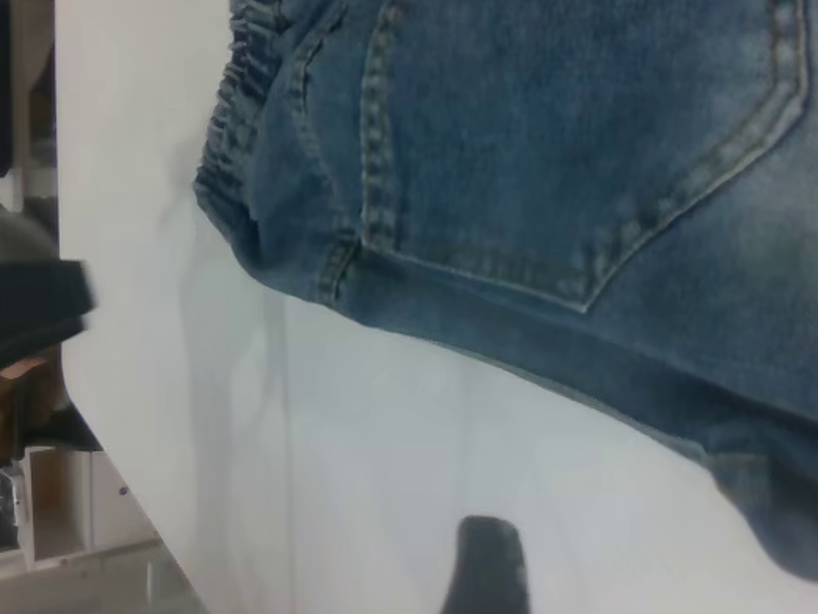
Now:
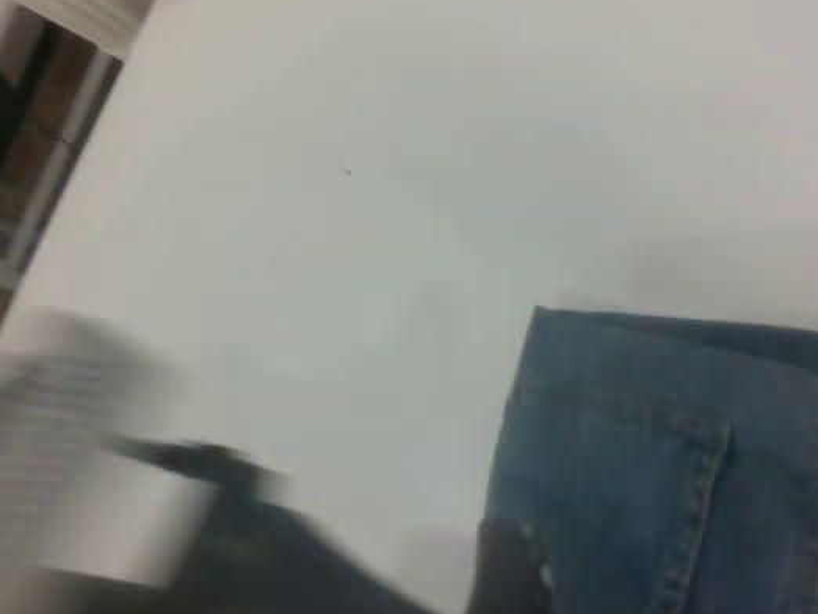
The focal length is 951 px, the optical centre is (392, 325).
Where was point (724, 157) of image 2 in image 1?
out of view
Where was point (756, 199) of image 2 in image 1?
out of view
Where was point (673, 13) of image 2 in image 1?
out of view
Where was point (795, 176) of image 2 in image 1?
out of view
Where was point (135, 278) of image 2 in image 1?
[132, 110]
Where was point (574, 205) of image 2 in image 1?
out of view
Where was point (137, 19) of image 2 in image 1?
out of view
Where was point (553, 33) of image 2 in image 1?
out of view
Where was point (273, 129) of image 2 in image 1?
out of view
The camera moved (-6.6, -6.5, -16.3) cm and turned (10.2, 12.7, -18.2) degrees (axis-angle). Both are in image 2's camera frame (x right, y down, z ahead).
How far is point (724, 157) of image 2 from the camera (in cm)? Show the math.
Match in image 1: out of view, so can't triangulate
Depth ≈ 44.6 cm
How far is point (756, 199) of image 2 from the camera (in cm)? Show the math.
Match in image 1: out of view, so can't triangulate
Depth ≈ 42.9 cm
